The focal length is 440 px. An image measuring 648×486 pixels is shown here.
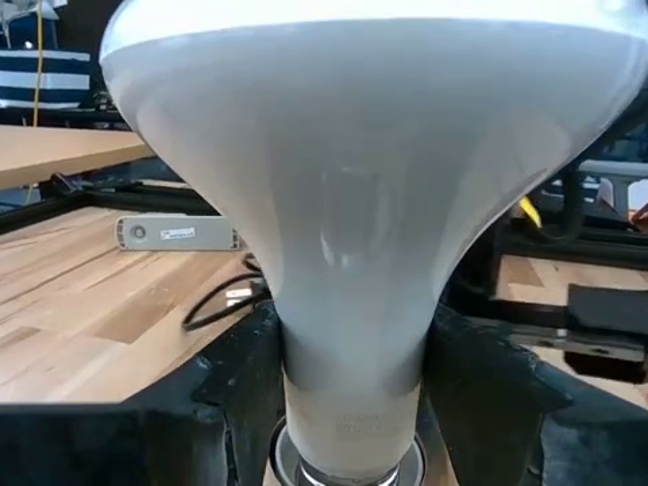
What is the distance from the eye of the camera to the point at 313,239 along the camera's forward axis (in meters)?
0.074

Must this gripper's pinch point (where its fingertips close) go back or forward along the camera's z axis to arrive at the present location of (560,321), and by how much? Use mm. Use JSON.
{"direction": "forward", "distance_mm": 86}

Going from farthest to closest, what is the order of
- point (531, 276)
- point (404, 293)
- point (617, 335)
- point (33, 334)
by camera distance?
point (531, 276) > point (33, 334) > point (617, 335) > point (404, 293)

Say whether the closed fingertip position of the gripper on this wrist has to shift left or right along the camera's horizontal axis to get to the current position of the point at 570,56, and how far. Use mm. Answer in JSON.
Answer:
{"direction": "right", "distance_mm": 26}

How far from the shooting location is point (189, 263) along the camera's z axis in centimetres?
40.1

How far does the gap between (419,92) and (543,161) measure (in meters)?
0.024

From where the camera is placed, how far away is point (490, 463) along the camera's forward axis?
2.90 inches

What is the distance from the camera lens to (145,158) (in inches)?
32.41

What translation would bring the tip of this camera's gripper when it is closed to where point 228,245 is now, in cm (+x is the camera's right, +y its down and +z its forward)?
(-10.0, -1.8, 32.4)

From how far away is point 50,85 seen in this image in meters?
1.743

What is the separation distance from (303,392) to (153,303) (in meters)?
0.262

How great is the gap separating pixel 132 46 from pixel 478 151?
0.167 feet

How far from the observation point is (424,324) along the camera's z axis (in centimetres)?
9.2

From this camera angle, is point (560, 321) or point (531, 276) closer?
point (560, 321)

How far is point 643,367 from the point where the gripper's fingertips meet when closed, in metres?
0.158

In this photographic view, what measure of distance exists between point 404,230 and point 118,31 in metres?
0.052

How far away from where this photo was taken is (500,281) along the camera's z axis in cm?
38.8

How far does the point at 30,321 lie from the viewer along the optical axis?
11.58 inches

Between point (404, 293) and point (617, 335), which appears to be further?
point (617, 335)

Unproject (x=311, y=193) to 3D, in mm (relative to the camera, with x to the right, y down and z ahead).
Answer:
(-2, -8, 68)

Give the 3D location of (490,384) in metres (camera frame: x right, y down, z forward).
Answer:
(0.027, 0.023, 0.072)

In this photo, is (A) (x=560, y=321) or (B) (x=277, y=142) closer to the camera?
(B) (x=277, y=142)

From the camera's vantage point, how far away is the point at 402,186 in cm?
6.6

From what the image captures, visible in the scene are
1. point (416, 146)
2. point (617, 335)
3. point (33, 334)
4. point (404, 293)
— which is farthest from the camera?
point (33, 334)

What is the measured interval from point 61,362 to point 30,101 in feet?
6.383

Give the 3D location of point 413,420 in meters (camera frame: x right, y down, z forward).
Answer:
(0.022, 0.045, 0.110)

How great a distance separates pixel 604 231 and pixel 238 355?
0.499 metres
